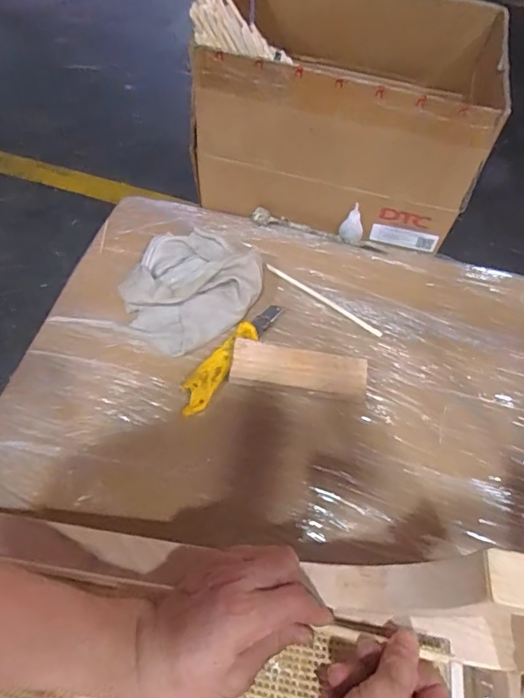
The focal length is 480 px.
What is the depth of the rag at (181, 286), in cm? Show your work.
Opposite edges: (118, 289), (262, 289)
Real size across the view ≈ 19.3 cm
Size in the image = 262 - 118 = 144 px
Depth = focal length * real size / size in the image = 480 * 19.3 / 144 = 64.3 cm
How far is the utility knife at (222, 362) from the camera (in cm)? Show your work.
Opposite edges: (270, 305), (183, 414)
Real size across the view ≈ 17.8 cm
Size in the image = sqrt((270 - 183)^2 + (414 - 305)^2) = 139 px
Depth = focal length * real size / size in the image = 480 * 17.8 / 139 = 61.5 cm
